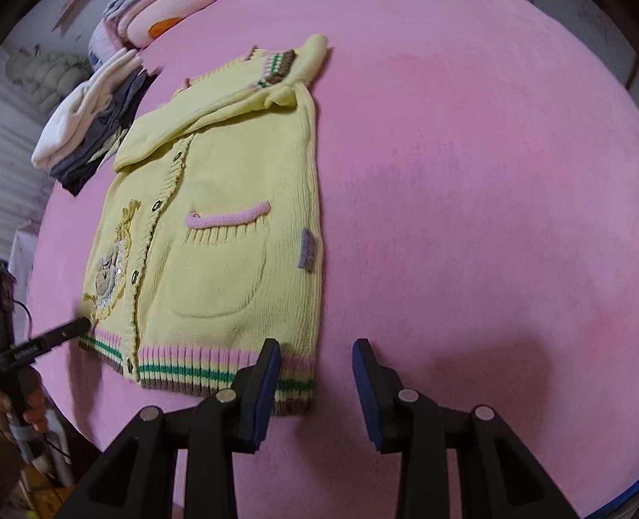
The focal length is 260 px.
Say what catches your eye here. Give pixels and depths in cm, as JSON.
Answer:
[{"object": "pocket", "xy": [220, 274], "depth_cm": 15.4}]

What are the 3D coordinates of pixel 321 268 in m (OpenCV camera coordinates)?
(0.001, 0.005, 0.137)

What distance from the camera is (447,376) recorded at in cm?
10.0

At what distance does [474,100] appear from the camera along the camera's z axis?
0.448ft

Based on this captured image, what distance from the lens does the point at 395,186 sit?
0.452ft

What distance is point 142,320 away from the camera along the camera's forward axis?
0.543 ft

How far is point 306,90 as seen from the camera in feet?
0.623

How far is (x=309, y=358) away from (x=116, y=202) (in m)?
0.314

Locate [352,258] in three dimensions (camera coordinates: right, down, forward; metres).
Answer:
(0.017, -0.001, 0.133)

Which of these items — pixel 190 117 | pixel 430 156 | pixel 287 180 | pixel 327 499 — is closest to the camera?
pixel 327 499

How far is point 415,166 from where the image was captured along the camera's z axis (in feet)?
0.451

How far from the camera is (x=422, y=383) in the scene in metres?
0.103

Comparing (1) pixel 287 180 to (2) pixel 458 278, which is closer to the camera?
(2) pixel 458 278

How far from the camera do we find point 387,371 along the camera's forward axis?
8.8 cm

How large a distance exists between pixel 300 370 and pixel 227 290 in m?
0.064

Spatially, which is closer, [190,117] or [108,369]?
[108,369]

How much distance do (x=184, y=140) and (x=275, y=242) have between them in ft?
0.652

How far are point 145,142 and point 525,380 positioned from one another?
434mm
